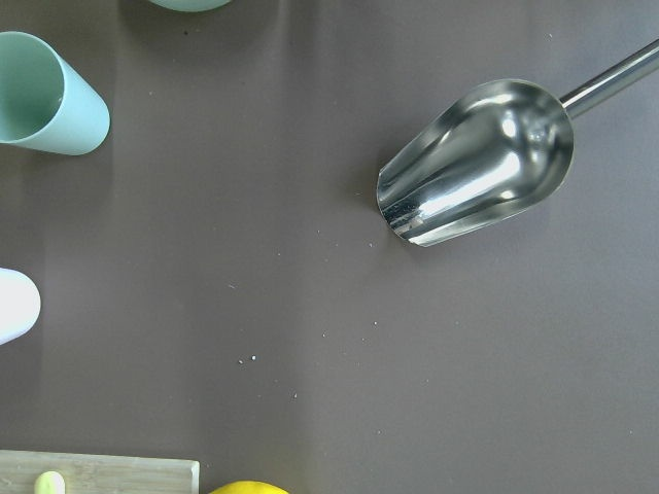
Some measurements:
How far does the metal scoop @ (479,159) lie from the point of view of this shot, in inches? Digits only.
14.2

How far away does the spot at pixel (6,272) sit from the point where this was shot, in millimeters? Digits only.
369

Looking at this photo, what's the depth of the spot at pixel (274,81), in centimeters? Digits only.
39.5

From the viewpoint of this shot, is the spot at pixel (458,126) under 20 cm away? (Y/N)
N

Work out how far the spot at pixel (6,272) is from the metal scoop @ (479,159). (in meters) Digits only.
0.374

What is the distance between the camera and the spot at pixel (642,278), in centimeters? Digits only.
38.2

